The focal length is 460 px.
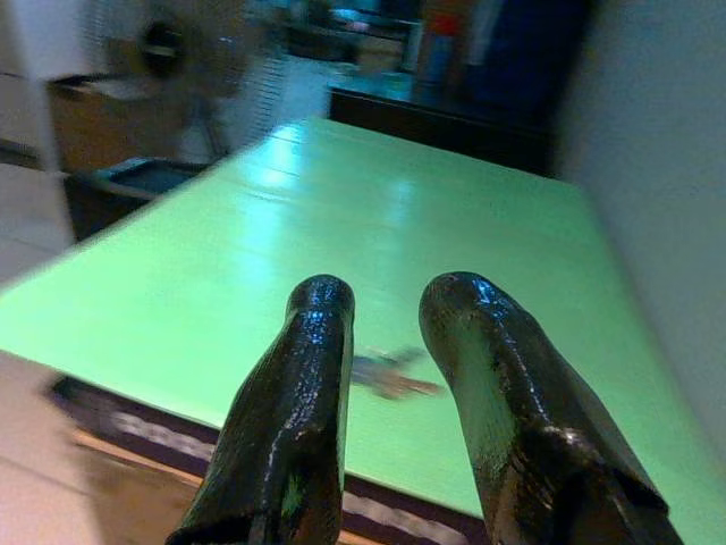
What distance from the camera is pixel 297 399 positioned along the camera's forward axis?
6.3cm

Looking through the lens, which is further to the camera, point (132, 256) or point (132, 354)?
point (132, 256)

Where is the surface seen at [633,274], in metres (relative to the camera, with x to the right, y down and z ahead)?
(0.271, 0.008, 0.464)

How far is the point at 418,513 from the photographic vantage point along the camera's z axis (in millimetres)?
236

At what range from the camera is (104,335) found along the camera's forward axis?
28.7cm

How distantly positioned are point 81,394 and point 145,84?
76.1 cm

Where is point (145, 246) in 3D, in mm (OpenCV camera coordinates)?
(-177, -16, 375)

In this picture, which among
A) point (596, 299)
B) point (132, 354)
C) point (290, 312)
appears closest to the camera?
point (290, 312)

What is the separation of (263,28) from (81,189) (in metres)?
0.514

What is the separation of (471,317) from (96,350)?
10.48 inches

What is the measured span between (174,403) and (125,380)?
0.109 ft

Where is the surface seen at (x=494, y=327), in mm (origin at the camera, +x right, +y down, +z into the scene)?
(22, 10, 77)

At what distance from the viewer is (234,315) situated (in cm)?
32.2

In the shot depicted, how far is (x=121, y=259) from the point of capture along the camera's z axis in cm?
35.6

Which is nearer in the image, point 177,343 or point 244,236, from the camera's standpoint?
point 177,343

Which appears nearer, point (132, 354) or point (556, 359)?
point (556, 359)

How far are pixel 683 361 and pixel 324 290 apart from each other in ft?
1.158

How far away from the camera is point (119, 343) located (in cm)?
28.3

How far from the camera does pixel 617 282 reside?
0.465 meters

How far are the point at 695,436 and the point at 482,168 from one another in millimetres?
539

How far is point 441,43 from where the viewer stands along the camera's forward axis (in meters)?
1.240

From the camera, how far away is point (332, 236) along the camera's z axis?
1.453ft

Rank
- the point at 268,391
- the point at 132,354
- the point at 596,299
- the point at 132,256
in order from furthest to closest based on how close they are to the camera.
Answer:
the point at 596,299, the point at 132,256, the point at 132,354, the point at 268,391
